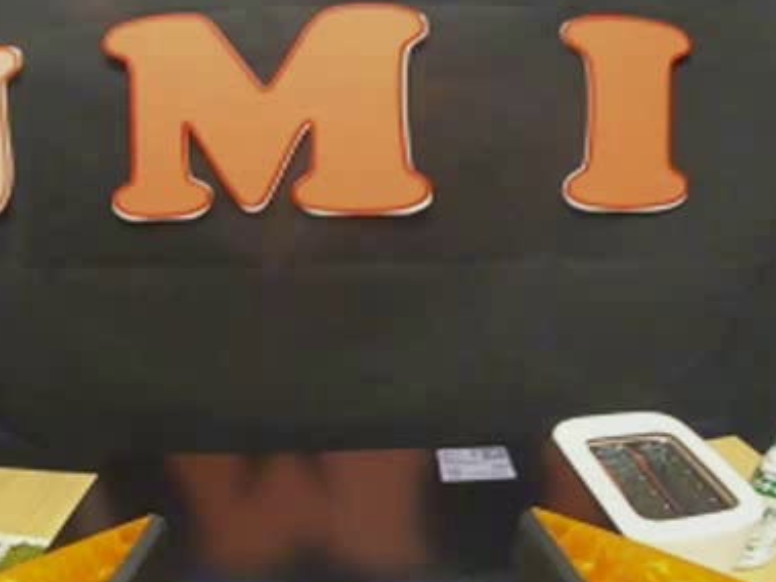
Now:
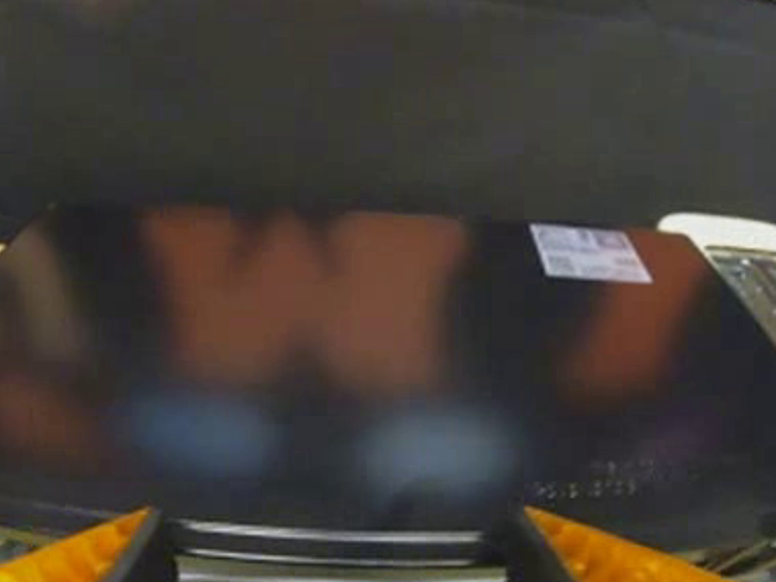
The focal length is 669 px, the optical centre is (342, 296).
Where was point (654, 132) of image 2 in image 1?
[563, 343]
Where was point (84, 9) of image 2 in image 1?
[102, 279]
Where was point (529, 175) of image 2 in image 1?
[468, 399]
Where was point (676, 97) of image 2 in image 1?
[576, 312]
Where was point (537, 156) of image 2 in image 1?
[473, 383]
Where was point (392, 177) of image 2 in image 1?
[356, 407]
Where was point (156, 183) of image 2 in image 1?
[166, 420]
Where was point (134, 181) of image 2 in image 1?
[147, 419]
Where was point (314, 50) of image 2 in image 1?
[284, 311]
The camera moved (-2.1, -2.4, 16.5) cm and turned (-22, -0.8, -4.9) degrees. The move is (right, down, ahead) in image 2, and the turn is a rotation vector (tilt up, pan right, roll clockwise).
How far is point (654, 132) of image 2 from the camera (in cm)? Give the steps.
Match in image 1: (563, 343)
Lens distortion: too large to triangulate
Depth ≈ 60.3 cm
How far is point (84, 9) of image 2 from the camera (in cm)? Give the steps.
Match in image 1: (102, 279)
Lens distortion: too large to triangulate
Depth ≈ 55.5 cm
